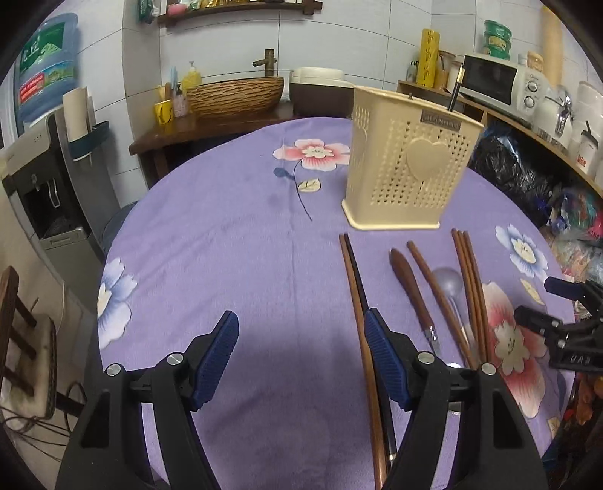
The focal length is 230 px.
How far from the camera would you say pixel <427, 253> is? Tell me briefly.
Around 0.238 metres.
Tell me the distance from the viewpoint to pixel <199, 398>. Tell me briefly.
Around 0.061 metres.
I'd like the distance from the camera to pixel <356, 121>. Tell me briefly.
Maybe 0.208 metres.
